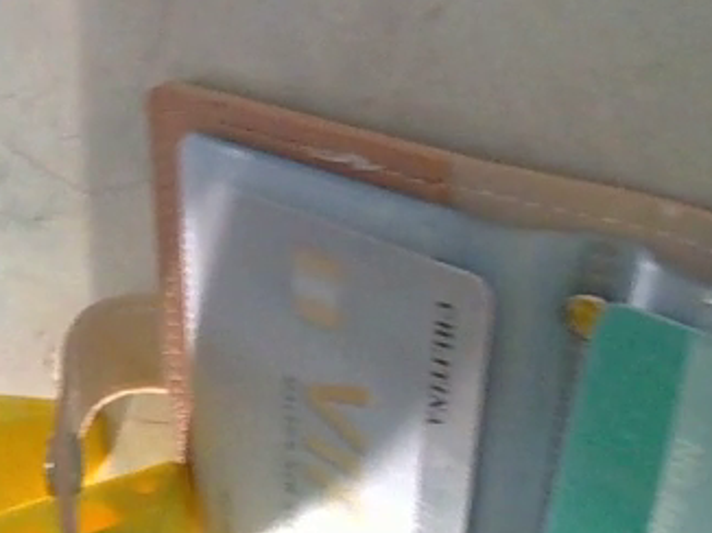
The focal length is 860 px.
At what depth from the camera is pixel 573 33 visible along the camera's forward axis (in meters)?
0.096

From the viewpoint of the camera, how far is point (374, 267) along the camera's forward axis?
0.365 ft

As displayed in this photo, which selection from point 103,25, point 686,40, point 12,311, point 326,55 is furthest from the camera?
point 12,311

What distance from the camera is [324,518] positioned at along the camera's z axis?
0.439 feet

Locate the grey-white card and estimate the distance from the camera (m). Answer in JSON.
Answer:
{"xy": [326, 387], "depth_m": 0.124}

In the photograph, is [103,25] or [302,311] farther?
[103,25]

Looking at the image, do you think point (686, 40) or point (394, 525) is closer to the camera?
point (686, 40)

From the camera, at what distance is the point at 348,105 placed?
12.0 cm

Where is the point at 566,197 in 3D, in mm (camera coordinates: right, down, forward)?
(25, -8, 102)

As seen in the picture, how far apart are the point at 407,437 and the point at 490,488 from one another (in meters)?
0.013

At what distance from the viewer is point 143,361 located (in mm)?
162

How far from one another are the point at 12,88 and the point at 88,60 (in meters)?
0.031

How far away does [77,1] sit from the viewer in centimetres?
15.2

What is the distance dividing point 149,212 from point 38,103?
0.124 feet

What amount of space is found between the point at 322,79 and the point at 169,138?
37mm

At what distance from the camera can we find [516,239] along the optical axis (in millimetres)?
103

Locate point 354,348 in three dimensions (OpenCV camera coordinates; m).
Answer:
(0.000, 0.011, 0.118)

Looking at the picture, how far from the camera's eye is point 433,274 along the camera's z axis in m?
0.105
